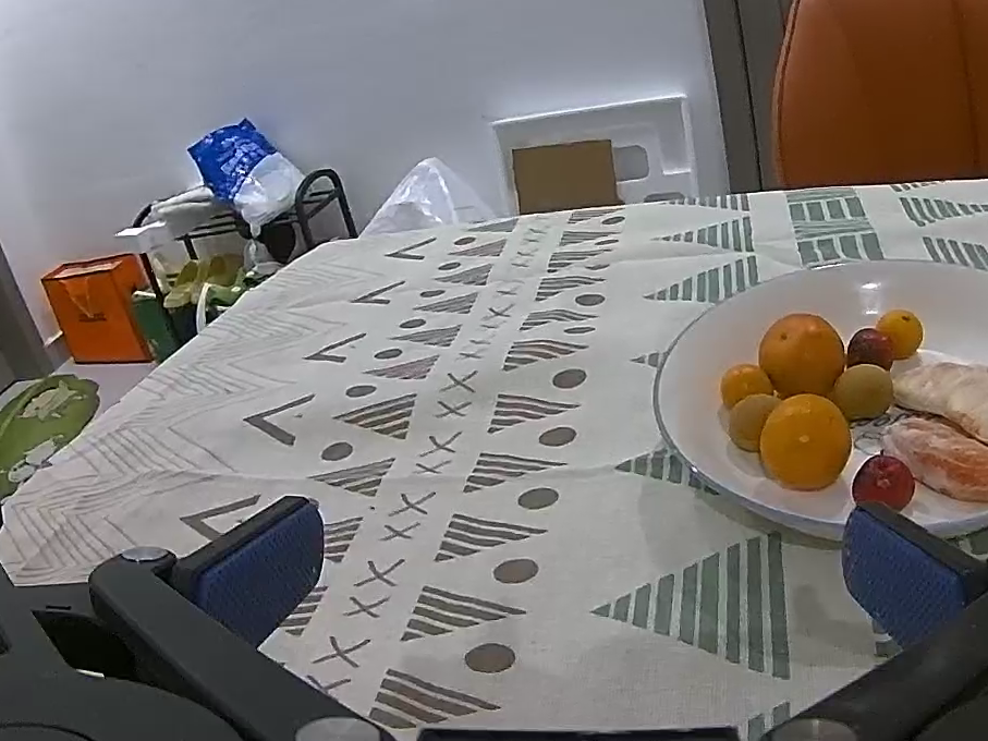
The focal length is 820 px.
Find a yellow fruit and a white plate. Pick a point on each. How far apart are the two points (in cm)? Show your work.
Yellow fruit: at (806, 438), depth ~ 31.5 cm
White plate: at (976, 315), depth ~ 37.9 cm
Difference across the image ~ 12.1 cm
Depth difference = 37.9 - 31.5 = 6.4 cm
Total distance = sqrt(difference across the image**2 + depth difference**2) = sqrt(12.1**2 + 6.4**2) = 13.7 cm
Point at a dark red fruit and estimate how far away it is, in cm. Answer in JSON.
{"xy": [885, 477], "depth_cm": 29.7}
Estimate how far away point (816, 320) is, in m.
0.372
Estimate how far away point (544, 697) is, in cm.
26.2
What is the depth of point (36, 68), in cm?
215.6
